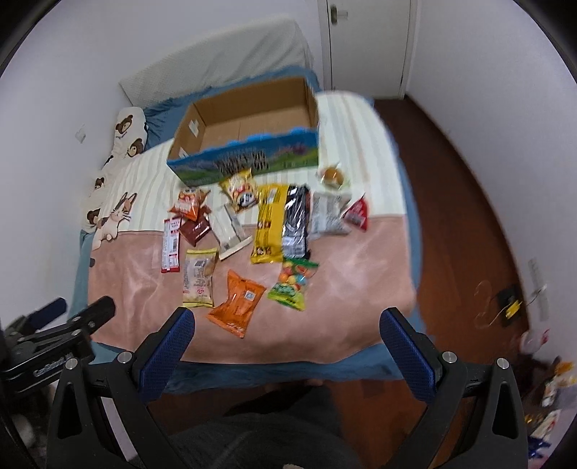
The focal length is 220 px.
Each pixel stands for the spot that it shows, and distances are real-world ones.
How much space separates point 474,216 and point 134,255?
6.338 feet

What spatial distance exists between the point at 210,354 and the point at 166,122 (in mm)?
1614

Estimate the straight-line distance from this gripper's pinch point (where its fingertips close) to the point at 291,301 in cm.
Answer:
27.2

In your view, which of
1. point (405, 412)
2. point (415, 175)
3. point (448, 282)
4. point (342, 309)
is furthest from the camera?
point (415, 175)

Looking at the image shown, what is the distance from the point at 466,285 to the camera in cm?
105.5

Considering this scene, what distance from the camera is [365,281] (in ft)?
1.281

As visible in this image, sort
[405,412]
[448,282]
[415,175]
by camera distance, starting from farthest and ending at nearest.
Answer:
[415,175]
[448,282]
[405,412]

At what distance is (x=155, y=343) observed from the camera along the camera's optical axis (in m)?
0.081

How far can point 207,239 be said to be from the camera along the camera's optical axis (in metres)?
0.474

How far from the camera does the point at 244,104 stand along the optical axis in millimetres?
528

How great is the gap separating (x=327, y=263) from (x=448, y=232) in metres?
1.267

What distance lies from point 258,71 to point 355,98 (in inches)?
46.00

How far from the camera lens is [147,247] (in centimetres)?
47.4

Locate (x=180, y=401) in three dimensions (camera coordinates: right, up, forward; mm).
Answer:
(-633, -920, 947)

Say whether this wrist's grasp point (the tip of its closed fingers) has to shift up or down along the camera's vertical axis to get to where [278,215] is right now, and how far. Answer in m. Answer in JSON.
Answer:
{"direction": "up", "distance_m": 0.092}

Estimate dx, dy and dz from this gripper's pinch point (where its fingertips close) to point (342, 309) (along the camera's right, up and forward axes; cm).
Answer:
(9.7, -8.1, 25.5)

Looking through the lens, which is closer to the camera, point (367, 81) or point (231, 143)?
point (231, 143)

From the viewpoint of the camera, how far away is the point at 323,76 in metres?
1.409

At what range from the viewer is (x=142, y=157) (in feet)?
1.885

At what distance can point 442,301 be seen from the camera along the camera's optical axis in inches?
41.08

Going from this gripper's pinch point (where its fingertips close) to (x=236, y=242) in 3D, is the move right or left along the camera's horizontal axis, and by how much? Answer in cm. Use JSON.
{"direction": "left", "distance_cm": 10.8}

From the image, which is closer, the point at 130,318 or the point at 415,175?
the point at 130,318

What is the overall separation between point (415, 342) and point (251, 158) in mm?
433

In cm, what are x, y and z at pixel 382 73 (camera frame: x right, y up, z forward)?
(79.3, 144.9, 134.6)

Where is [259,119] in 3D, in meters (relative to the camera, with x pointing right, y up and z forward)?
(-0.084, 0.355, 0.560)

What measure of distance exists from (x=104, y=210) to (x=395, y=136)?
76.58 inches

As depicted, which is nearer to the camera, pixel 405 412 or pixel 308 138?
pixel 308 138
